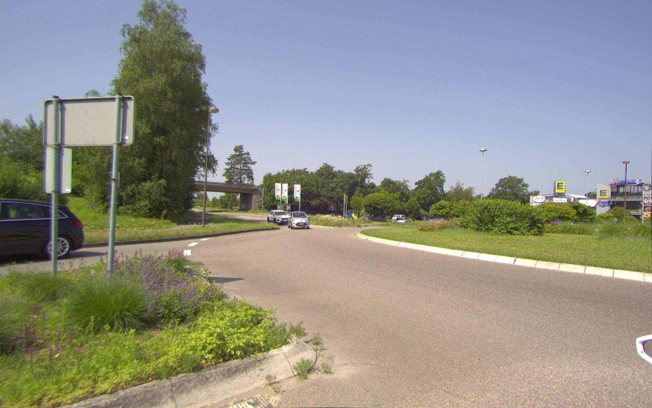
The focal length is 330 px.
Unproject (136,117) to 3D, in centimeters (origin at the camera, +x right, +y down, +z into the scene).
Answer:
(-1614, -720, 2813)

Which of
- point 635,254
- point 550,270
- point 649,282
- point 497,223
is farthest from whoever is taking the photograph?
point 497,223

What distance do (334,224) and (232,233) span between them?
17.8 meters

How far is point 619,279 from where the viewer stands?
6928 mm

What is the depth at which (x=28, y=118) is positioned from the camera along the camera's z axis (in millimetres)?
56058

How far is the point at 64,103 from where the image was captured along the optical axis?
18.2 feet

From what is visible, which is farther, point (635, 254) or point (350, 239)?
point (350, 239)

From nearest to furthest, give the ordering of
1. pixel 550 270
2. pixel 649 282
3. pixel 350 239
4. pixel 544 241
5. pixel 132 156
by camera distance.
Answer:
pixel 649 282 < pixel 550 270 < pixel 544 241 < pixel 350 239 < pixel 132 156

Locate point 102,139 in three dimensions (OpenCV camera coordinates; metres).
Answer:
(-3.68, -1.05, 5.44)

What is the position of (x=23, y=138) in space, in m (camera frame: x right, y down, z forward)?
(-50.02, -10.63, 54.81)

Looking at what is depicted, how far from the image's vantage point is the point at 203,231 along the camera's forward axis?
1711 centimetres

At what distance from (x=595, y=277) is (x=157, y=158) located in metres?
31.8

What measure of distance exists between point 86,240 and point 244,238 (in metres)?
5.89

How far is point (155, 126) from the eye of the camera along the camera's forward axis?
28829mm

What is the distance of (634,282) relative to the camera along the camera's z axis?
6.68 metres

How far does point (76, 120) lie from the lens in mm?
5513

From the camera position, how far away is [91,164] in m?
26.2

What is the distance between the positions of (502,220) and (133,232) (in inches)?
666

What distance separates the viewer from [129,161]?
28241mm

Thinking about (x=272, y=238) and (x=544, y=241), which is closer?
(x=544, y=241)

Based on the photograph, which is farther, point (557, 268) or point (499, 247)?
point (499, 247)

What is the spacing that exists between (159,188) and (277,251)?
22445mm

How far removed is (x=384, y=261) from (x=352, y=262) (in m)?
0.82
